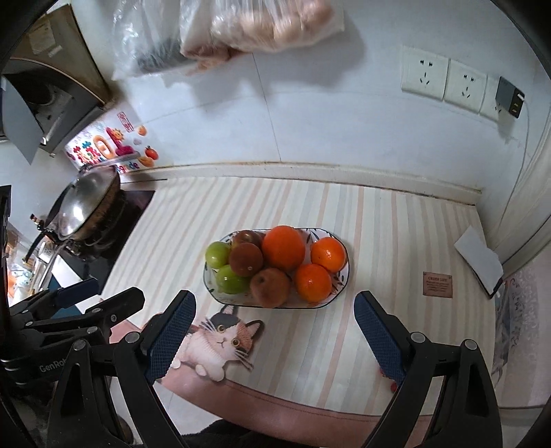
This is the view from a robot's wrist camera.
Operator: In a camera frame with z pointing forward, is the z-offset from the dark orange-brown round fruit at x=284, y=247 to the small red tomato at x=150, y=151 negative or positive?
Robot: positive
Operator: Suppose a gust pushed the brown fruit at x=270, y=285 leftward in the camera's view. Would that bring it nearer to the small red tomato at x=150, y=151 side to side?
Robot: yes
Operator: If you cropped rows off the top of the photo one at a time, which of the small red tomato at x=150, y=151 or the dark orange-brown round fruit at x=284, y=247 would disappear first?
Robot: the small red tomato
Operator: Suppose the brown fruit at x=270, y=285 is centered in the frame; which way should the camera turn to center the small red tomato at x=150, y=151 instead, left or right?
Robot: left
